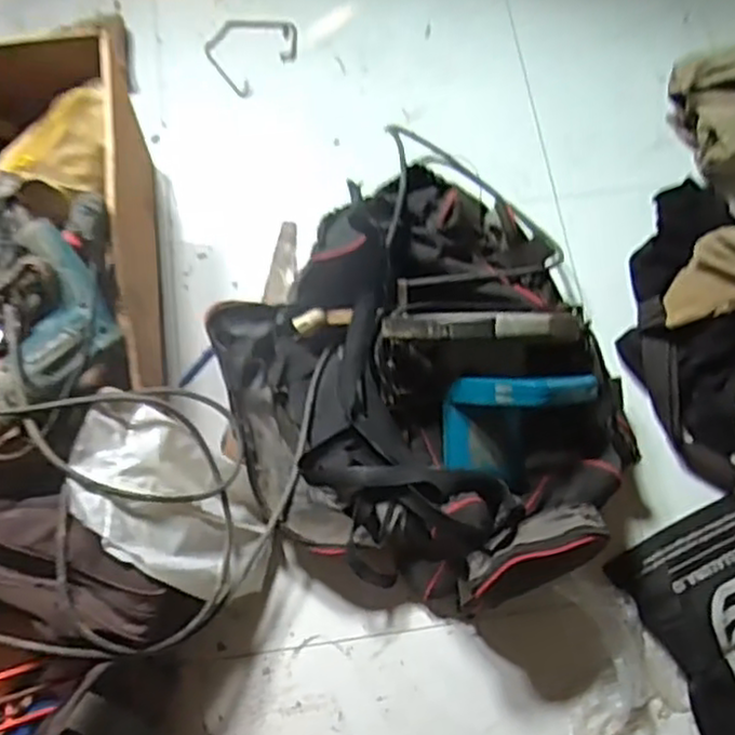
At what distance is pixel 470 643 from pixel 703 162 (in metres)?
0.789

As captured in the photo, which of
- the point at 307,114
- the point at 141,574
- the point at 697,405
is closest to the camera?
the point at 141,574

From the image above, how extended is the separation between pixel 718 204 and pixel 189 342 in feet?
2.694

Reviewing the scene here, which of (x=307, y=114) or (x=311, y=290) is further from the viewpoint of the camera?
(x=307, y=114)

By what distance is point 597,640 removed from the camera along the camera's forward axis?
0.930m

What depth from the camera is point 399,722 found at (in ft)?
3.102

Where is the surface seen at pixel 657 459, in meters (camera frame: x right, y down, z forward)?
(0.395, 0.126, 1.045)

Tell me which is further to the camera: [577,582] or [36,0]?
[36,0]

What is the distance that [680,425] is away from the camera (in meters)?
1.061

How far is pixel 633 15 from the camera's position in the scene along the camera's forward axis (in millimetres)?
1260

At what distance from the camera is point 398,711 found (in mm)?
950

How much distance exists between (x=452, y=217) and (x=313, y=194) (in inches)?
10.91

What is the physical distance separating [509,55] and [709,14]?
340 millimetres

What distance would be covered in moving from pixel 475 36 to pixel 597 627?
3.019 feet

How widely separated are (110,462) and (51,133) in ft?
1.323

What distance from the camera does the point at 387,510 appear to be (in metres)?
0.926

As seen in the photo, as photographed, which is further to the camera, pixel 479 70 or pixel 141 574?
pixel 479 70

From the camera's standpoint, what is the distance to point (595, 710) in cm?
92.8

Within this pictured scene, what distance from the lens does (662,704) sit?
0.944m

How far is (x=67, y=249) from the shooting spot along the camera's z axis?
0.875 metres

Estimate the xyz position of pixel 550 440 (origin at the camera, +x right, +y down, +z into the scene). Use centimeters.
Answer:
(20.7, 8.2, 86.6)

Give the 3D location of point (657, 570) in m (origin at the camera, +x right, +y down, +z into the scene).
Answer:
(0.374, 0.261, 0.988)

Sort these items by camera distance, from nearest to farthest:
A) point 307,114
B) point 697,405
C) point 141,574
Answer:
1. point 141,574
2. point 697,405
3. point 307,114
